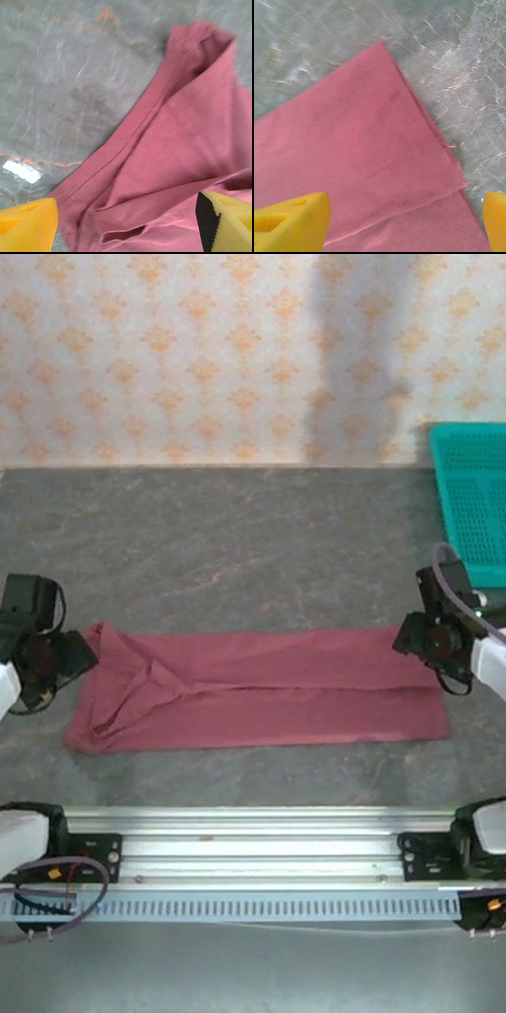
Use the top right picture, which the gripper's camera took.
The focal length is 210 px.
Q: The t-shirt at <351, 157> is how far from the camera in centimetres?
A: around 17.7 centimeters
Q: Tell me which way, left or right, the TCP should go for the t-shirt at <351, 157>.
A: left
